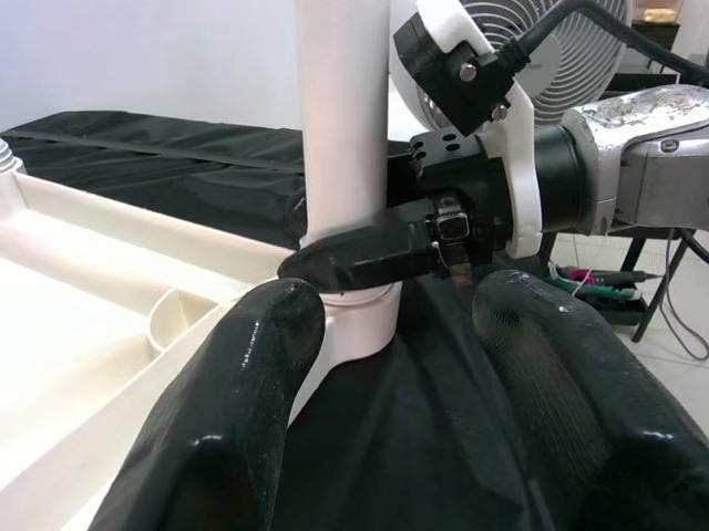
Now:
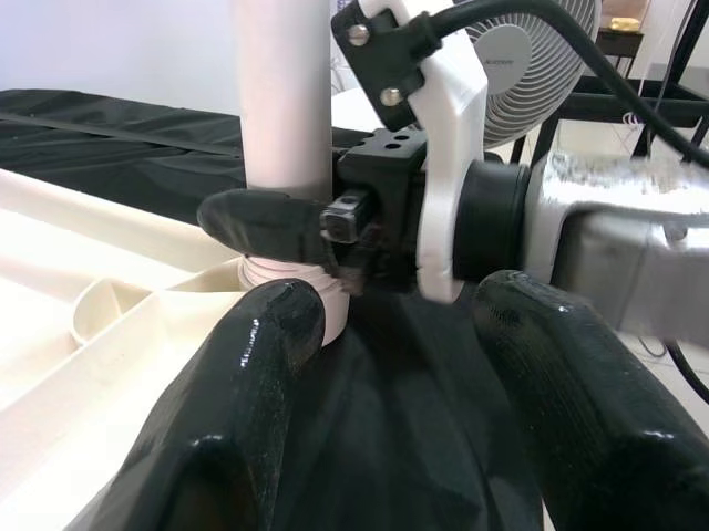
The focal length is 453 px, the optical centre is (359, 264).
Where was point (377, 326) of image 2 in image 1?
[416, 333]
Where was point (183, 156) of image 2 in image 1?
[224, 171]
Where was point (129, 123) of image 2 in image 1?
[172, 140]
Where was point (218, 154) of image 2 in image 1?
[257, 167]
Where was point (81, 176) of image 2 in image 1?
[132, 193]
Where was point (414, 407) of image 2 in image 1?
[455, 410]
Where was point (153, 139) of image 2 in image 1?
[196, 155]
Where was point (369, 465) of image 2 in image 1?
[413, 465]
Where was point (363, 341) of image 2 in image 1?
[404, 347]
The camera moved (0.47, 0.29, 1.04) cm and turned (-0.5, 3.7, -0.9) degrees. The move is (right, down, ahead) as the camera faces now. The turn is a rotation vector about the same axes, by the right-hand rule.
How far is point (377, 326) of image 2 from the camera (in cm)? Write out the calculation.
In image 1: (416, 333)
Lens distortion: small
Corrected for the turn = (416, 333) rotated by (0.5, -3.7, 0.9) degrees = (385, 329)
Disparity in x = 385 - 377 = 8 px, too small to triangulate
Depth by eye ≈ 22.5 cm
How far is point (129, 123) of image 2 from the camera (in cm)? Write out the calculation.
In image 1: (172, 140)
Lens distortion: small
Corrected for the turn = (172, 140) rotated by (0.5, -3.7, 0.9) degrees = (138, 129)
Disparity in x = 138 - 129 = 9 px, too small to triangulate
Depth by eye ≈ 42.5 cm
